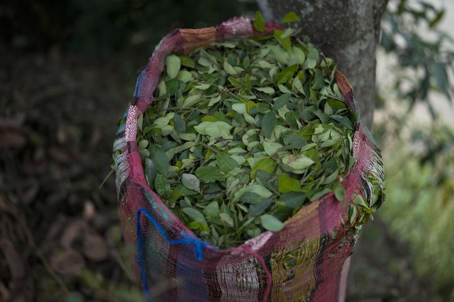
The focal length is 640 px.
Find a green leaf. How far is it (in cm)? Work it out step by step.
Pixel: (440, 77)
Edge pixels: (435, 62), (448, 98)
Span in the image = √((448 - 435)² + (98 - 62)²) = 38 px
Physical span ≈ 9.1 cm
Distance from the camera = focal length · physical span / span in the image = 640 · 9.1 / 38 = 153.3 cm
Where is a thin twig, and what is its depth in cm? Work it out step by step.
Pixel: (178, 108)
Edge pixels: (159, 110), (196, 108)
Span in the image = √((196 - 159)² + (110 - 108)²) = 37 px
Physical span ≈ 7.1 cm
Distance from the camera = focal length · physical span / span in the image = 640 · 7.1 / 37 = 122.8 cm
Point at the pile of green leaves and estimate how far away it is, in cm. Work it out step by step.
Pixel: (246, 134)
Edge pixels: (164, 201), (333, 62)
Span in the image = √((333 - 164)² + (201 - 62)²) = 219 px
Physical span ≈ 40.5 cm
Distance from the camera = focal length · physical span / span in the image = 640 · 40.5 / 219 = 118.4 cm
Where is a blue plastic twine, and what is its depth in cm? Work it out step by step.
Pixel: (170, 241)
Edge pixels: (137, 264), (183, 232)
Span in the image = √((183 - 137)² + (264 - 232)²) = 56 px
Physical span ≈ 9.7 cm
Distance from the camera = focal length · physical span / span in the image = 640 · 9.7 / 56 = 110.9 cm
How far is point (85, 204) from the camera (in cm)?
183.0
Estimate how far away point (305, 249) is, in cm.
108.3
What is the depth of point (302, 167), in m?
1.106
